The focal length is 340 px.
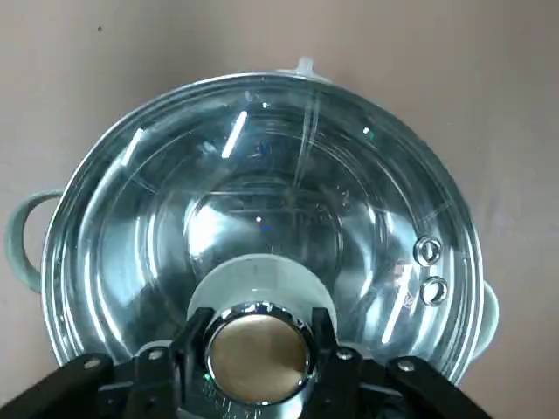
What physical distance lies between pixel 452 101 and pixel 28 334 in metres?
0.47

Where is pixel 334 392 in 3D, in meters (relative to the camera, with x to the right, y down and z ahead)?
(0.013, 0.043, 0.082)

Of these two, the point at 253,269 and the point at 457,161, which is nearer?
the point at 253,269

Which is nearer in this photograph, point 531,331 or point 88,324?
point 88,324

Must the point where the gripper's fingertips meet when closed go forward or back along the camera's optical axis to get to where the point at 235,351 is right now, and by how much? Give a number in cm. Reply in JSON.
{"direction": "back", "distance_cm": 2.9}

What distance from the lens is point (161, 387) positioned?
0.276 feet

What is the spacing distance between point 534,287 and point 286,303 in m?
0.33

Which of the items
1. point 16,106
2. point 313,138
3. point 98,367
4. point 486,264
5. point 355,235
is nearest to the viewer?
point 98,367

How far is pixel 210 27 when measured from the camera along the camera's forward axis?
29.3 cm

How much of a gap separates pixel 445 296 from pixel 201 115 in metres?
0.18

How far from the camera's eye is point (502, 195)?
325 mm

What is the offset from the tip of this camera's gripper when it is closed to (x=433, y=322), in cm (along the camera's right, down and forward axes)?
(10.3, 1.6, 5.2)

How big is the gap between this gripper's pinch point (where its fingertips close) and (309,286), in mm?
27

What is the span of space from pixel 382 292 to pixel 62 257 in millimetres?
202

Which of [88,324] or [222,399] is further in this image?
[88,324]

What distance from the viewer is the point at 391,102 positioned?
30.8 centimetres

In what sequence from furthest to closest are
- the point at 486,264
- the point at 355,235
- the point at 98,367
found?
the point at 486,264 > the point at 355,235 > the point at 98,367

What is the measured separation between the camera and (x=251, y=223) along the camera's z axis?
271 millimetres

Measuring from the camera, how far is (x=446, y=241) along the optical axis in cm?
20.8

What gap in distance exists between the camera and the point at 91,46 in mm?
294

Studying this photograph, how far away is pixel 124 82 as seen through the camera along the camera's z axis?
299 millimetres

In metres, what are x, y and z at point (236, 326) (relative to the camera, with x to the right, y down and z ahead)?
(-0.017, 0.042, 0.127)

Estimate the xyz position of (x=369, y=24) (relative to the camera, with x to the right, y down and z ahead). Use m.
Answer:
(0.077, -0.167, 0.296)

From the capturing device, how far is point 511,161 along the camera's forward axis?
319 millimetres

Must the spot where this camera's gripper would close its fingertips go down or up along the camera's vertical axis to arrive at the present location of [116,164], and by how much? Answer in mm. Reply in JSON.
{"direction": "up", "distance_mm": 79}

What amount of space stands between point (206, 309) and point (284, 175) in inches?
5.59

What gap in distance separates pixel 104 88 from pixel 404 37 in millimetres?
271
